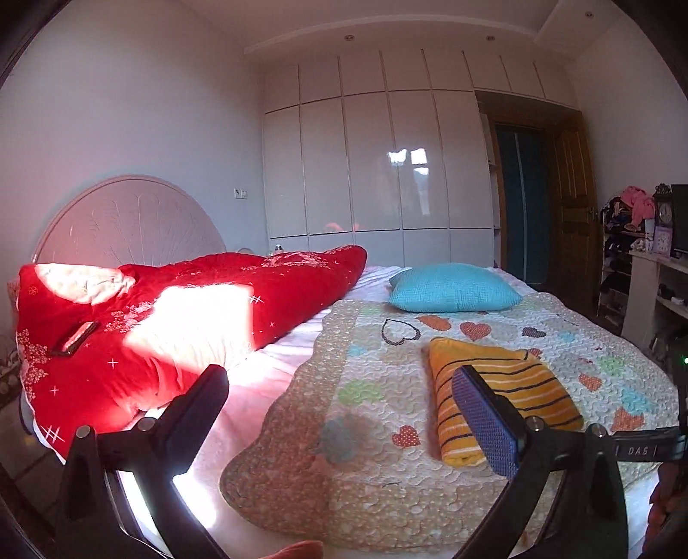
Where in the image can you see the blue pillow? 452,288
